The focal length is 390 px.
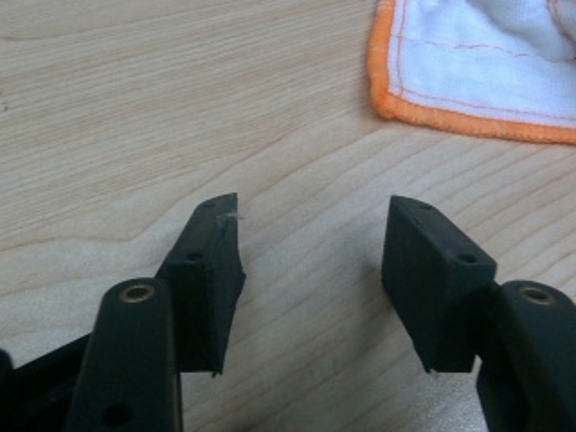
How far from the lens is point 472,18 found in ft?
0.544

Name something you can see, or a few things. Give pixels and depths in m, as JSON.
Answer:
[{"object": "cloth", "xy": [517, 72], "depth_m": 0.149}]

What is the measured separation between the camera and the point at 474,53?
154 mm

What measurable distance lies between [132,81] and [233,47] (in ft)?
0.135

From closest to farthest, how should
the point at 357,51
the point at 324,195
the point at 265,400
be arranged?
the point at 265,400
the point at 324,195
the point at 357,51

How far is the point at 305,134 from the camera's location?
0.132 metres

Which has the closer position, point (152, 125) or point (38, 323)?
point (38, 323)

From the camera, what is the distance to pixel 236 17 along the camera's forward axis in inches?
6.37

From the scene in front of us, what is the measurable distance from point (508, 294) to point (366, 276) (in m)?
0.044

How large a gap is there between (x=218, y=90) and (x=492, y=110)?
9.7 cm

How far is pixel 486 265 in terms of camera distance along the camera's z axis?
0.068 metres

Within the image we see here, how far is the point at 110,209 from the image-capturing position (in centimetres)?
11.5

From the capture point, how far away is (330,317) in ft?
0.334

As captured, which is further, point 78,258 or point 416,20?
point 416,20

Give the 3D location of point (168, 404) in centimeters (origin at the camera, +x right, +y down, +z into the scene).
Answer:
(-1.5, 2.3, 4.7)

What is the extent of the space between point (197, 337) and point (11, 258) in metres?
0.070

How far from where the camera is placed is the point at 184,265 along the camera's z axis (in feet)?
0.227

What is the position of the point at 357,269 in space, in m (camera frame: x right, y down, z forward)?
(0.019, 0.015, 0.109)
